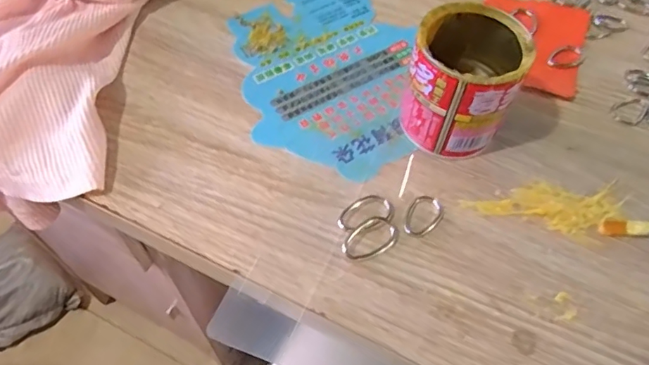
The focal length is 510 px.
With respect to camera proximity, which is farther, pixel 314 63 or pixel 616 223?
pixel 314 63

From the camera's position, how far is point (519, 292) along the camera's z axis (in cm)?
27.3

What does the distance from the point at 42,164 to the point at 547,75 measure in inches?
13.25

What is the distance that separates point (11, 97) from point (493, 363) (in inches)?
12.31

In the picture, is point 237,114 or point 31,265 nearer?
point 237,114

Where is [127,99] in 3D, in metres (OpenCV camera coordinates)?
(-0.131, -0.056, 0.337)

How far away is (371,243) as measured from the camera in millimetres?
285

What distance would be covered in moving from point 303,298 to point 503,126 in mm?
176

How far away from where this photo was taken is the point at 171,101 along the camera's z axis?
335 mm

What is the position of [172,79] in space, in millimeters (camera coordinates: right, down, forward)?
(-104, -70, 346)

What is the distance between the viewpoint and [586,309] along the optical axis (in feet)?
0.885

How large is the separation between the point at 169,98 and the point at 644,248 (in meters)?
0.304

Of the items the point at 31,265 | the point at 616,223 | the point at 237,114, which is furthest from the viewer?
the point at 31,265

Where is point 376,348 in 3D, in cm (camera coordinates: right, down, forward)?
(2.6, 8.4, 25.7)

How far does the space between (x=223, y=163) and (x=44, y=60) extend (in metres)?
0.137

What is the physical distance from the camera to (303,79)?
0.353 m

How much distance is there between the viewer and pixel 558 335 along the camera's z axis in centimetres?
26.2

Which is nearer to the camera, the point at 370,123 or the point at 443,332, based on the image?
the point at 443,332

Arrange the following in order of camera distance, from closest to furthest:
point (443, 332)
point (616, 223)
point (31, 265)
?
point (443, 332), point (616, 223), point (31, 265)

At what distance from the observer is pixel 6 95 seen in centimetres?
30.5

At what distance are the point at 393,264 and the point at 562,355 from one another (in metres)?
0.096

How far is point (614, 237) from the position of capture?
11.50 inches

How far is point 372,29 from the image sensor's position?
0.384 meters
